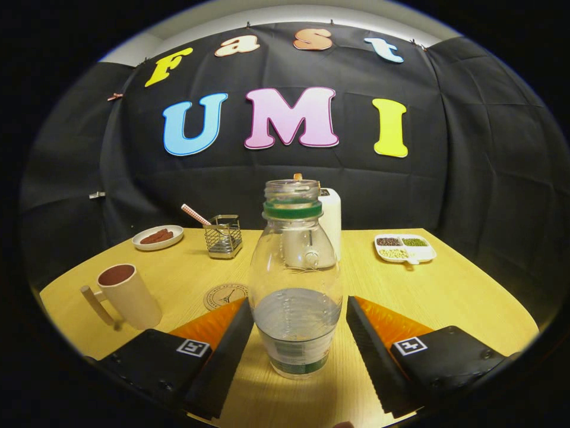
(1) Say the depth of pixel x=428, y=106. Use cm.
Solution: 54.5
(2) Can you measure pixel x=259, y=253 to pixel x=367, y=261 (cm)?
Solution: 35.8
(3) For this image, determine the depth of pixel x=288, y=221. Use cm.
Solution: 10.1
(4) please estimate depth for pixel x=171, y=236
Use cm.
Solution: 58.4
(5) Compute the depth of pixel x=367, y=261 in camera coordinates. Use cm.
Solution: 39.4
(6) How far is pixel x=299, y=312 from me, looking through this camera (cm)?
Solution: 10.0
